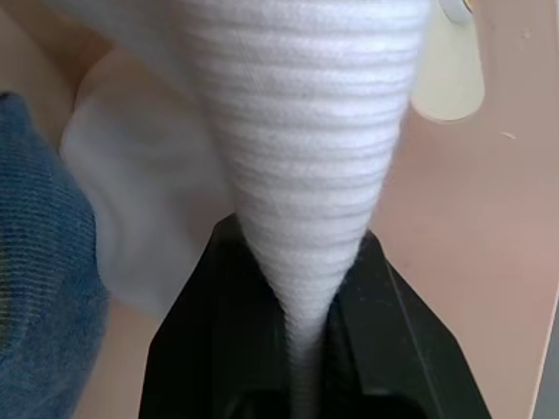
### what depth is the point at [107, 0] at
0.07 m

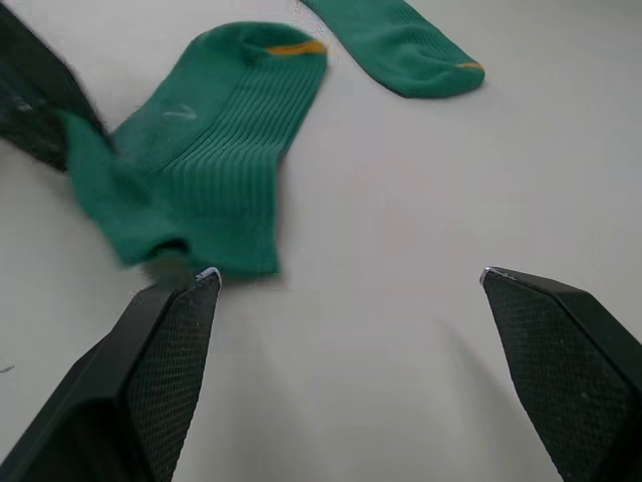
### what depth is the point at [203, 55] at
0.23 m

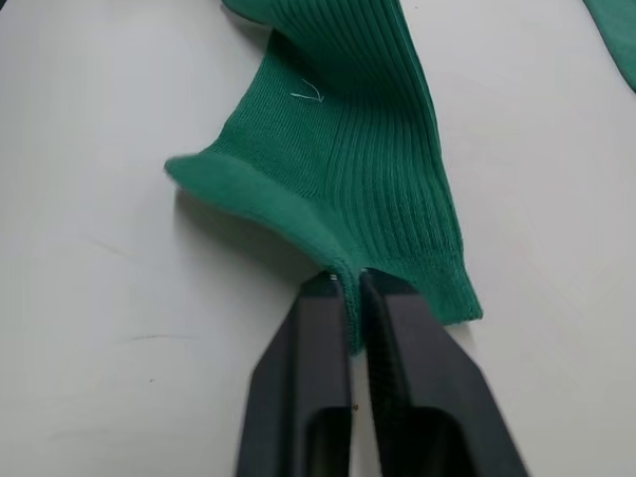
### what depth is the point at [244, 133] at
0.13 m

